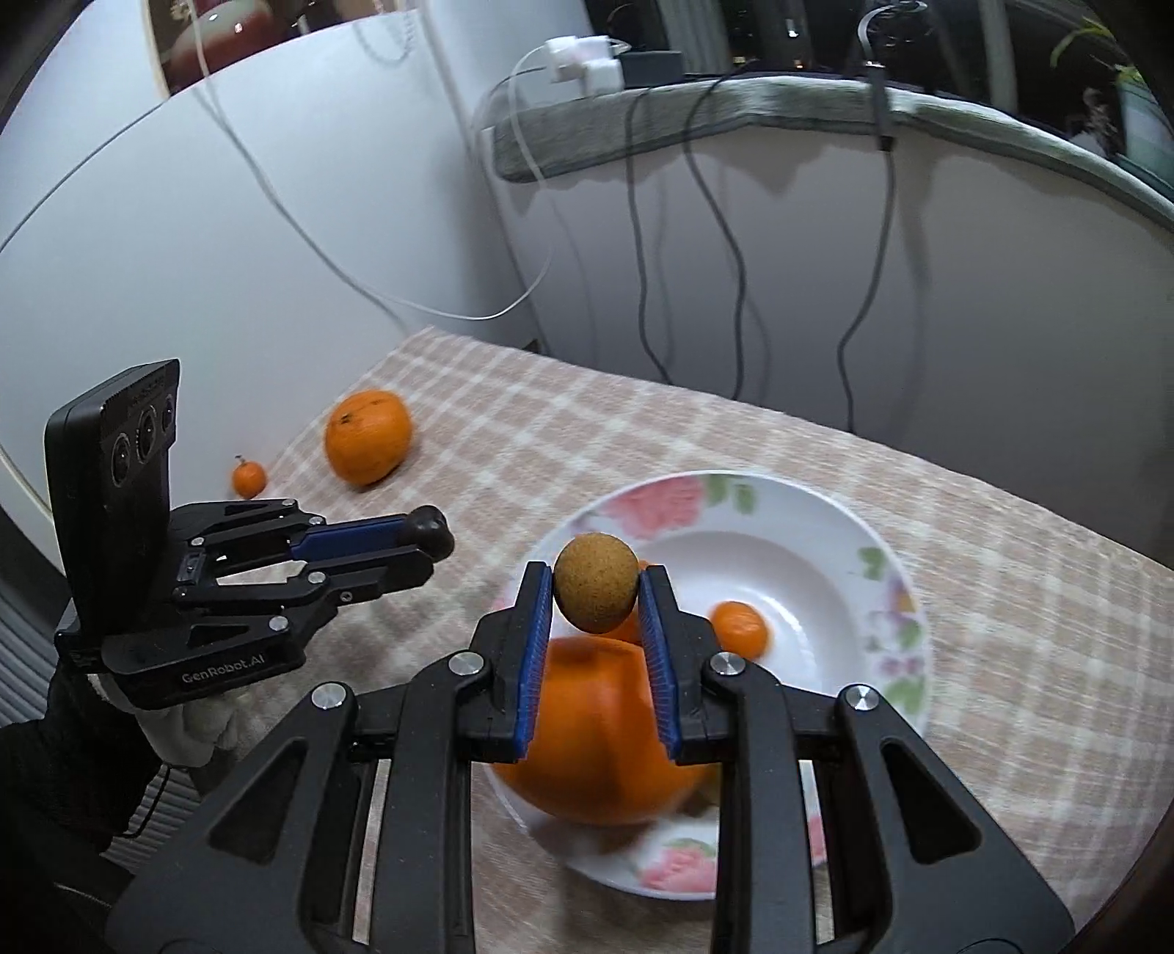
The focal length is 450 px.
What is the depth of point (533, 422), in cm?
30.8
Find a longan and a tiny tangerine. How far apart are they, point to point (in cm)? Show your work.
Longan: at (595, 591), depth: about 11.2 cm
Tiny tangerine: at (249, 479), depth: about 34.0 cm
Difference in the image plane: about 32.5 cm
Depth difference = 34.0 - 11.2 = 22.8 cm
Total distance = sqrt(difference in the image plane^2 + depth difference^2) = sqrt(32.5^2 + 22.8^2) = 39.7 cm
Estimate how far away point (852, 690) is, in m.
0.06
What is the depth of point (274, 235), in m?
0.32
